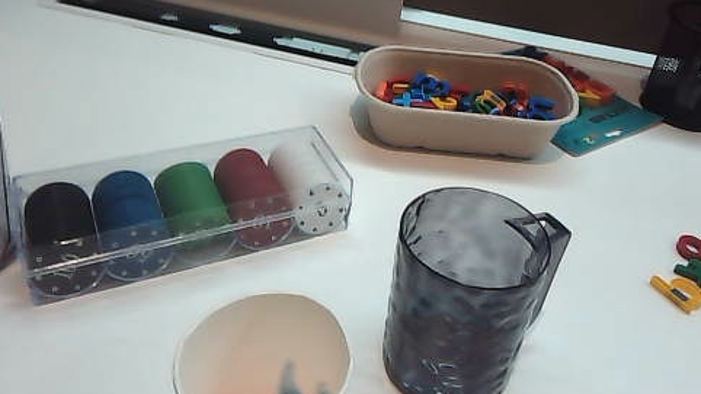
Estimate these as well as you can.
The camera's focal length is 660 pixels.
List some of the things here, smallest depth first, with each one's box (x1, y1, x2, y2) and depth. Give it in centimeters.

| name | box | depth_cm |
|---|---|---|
| clear poker chip case | [12, 126, 352, 304] | 39.0 |
| poker chip stack | [23, 182, 105, 298] | 39.2 |
| poker chip stack | [92, 170, 173, 281] | 40.5 |
| poker chip stack | [154, 161, 234, 260] | 42.4 |
| poker chip stack | [214, 148, 294, 250] | 43.6 |
| poker chip stack | [269, 140, 349, 236] | 45.0 |
| beige plastic container | [355, 45, 579, 158] | 54.2 |
| teal card package | [551, 95, 662, 156] | 62.0 |

